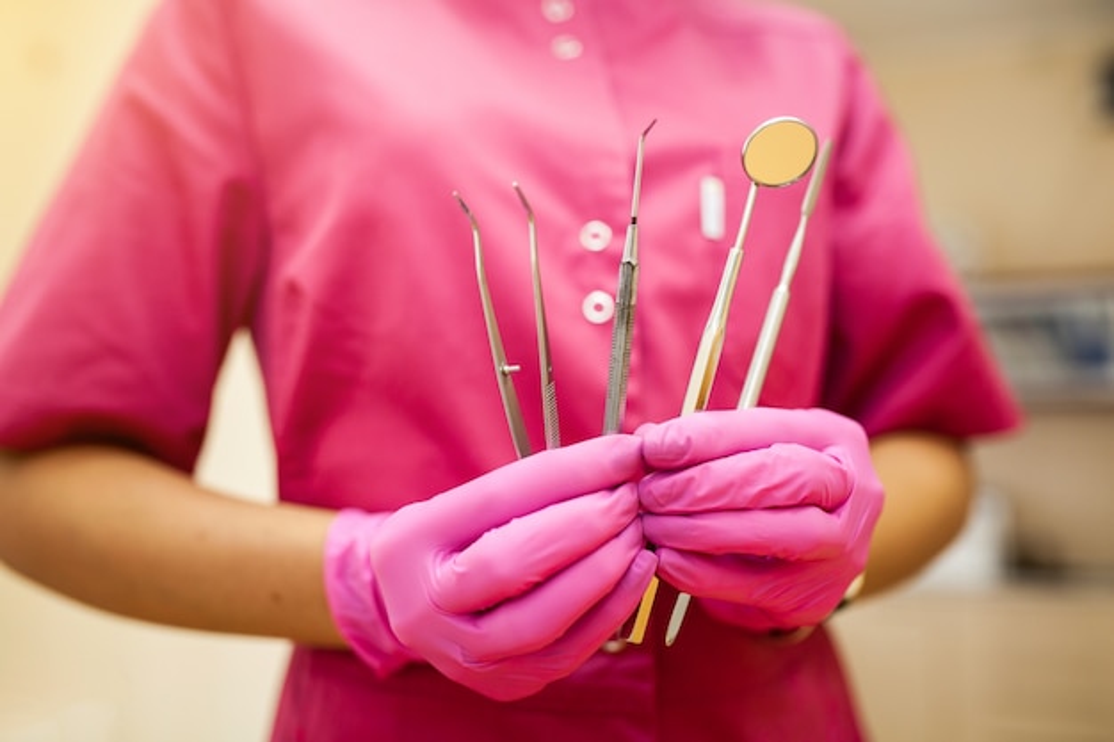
the pink latex glove at [497, 572] depth from viewpoint: 43.3 centimetres
the round mirror head est. width: 2.4 centimetres
the pink latex glove at [497, 572] / the round mirror head at [780, 152] distance: 15.5 centimetres
the round mirror head range from camera: 42.4 centimetres
